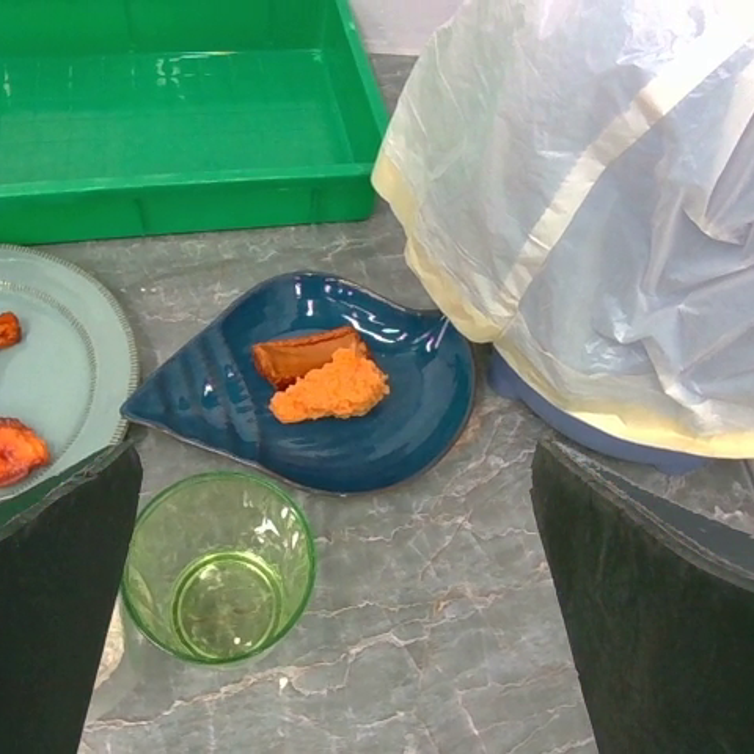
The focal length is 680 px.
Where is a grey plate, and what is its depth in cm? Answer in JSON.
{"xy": [57, 384], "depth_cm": 41.8}
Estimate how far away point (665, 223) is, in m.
0.248
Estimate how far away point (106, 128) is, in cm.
55.5
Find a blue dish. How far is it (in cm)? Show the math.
Pixel: (201, 399)
Edge pixels: (194, 339), (460, 430)
Size in pixels = sqrt((460 - 194)**2 + (430 - 339)**2) = 281 px
True size ~ 17.2 cm
Depth = focal length * true size / size in pixels = 680 * 17.2 / 281 = 41.6 cm
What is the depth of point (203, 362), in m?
0.420
